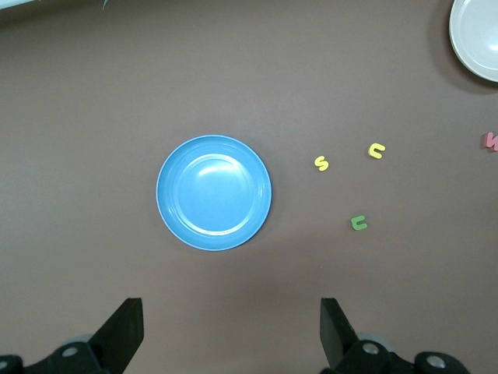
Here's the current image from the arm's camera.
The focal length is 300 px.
how wide the blue plate is? No need to be exact.

20 centimetres

Range to the blue plate? No need to be exact.

53 centimetres

